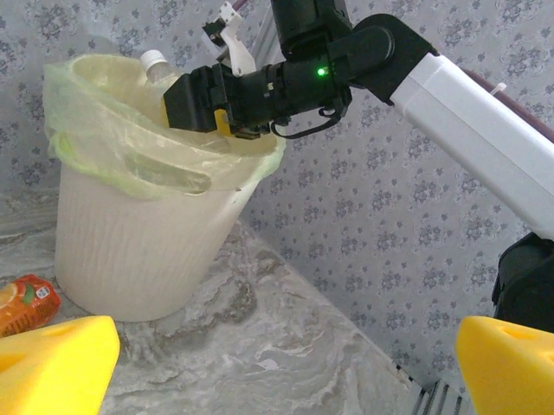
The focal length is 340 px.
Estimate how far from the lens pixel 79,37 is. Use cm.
I'd estimate 51.3 cm.
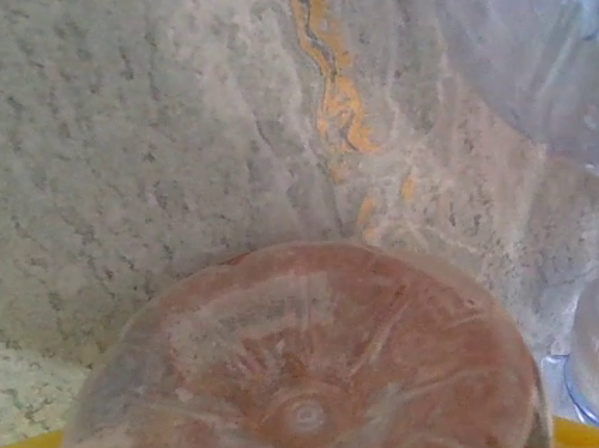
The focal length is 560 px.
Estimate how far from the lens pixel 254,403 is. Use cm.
I'd estimate 6.7 cm.
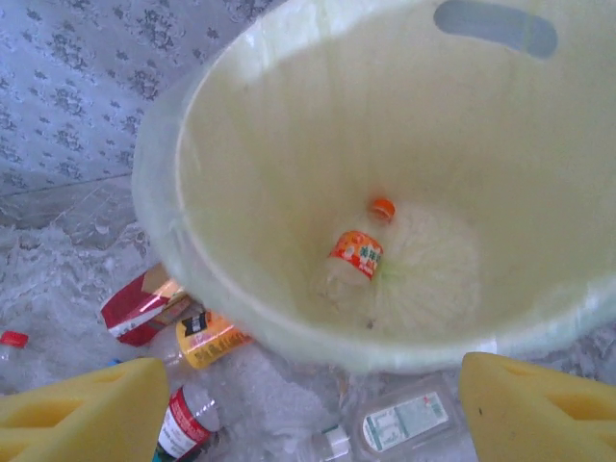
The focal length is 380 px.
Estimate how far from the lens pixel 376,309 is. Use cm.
I'd estimate 45.0 cm.
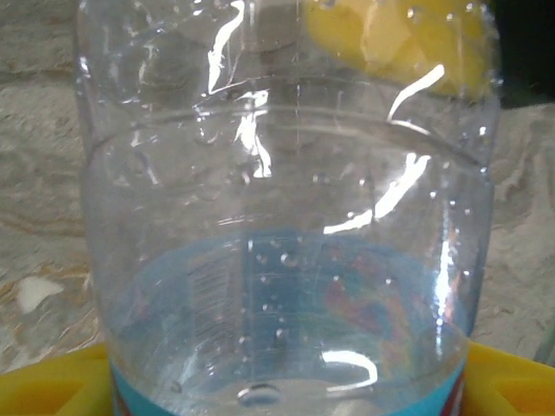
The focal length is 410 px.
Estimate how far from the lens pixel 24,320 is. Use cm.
I'd estimate 22.0 cm.
